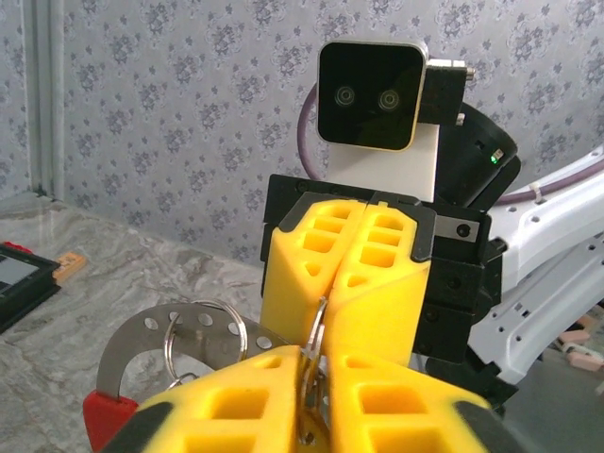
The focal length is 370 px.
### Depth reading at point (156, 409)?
6.3cm.

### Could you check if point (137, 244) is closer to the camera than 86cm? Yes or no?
Yes.

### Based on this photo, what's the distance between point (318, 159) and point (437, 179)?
46.4cm.

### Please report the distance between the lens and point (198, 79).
64.7cm.

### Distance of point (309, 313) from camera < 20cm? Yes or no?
Yes.

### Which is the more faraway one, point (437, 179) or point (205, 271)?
Point (205, 271).

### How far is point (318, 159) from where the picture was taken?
67.1cm.

